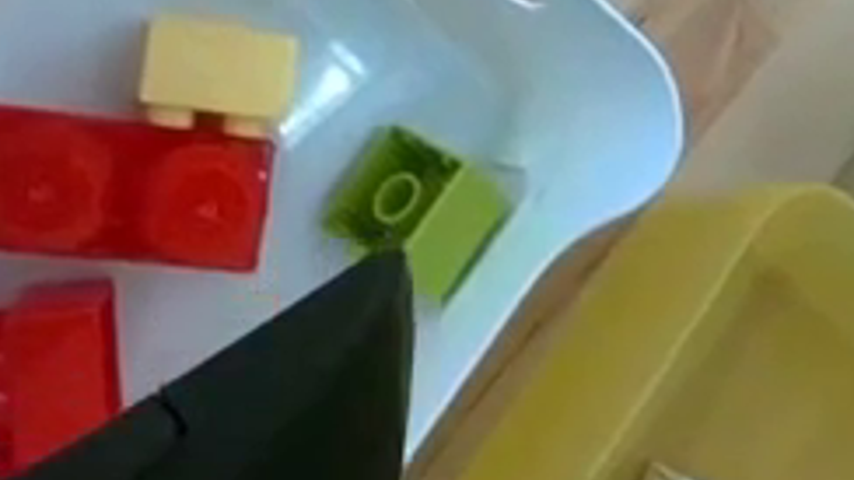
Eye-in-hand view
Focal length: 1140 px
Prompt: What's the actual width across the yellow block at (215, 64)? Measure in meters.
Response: 0.020 m

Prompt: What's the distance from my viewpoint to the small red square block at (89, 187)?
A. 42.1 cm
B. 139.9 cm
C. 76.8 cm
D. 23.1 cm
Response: D.

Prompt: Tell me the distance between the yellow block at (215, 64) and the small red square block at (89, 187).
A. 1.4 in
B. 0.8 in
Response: A.

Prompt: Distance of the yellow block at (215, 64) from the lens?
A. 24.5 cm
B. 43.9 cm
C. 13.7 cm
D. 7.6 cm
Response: A.

